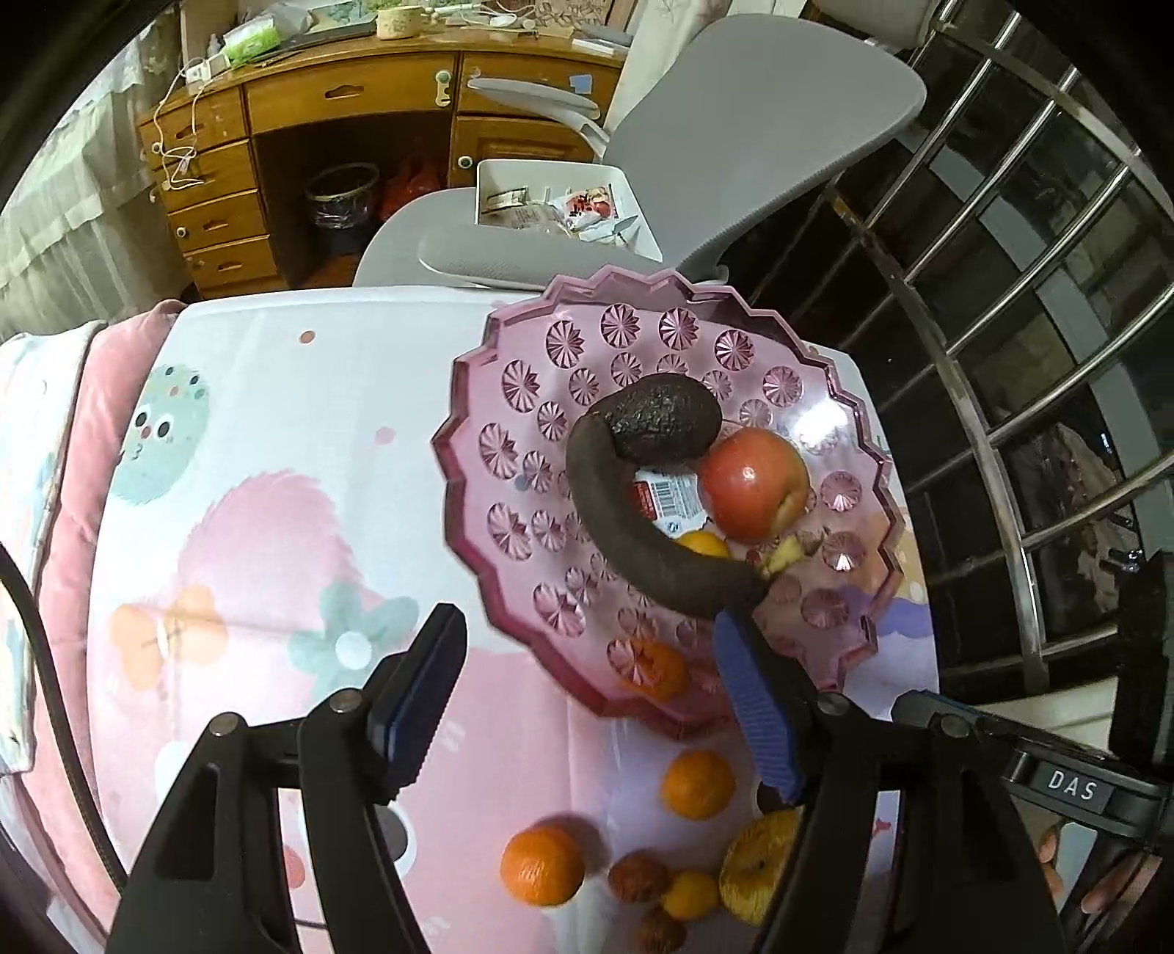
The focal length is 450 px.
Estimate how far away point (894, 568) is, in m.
0.222
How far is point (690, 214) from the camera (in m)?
0.437
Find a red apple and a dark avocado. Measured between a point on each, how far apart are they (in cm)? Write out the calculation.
Red apple: pixel (756, 485), depth ≈ 23.5 cm
Dark avocado: pixel (666, 419), depth ≈ 24.4 cm
Gap in the image plane ≈ 6.1 cm
Depth gap = 24.4 - 23.5 = 0.9 cm
Straight-line distance = √(gap in the image plane² + depth gap²) = √(6.1² + 0.9²) = 6.2 cm
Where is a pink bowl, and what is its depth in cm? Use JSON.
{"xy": [552, 352], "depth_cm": 25.5}
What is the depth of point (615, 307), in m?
0.270
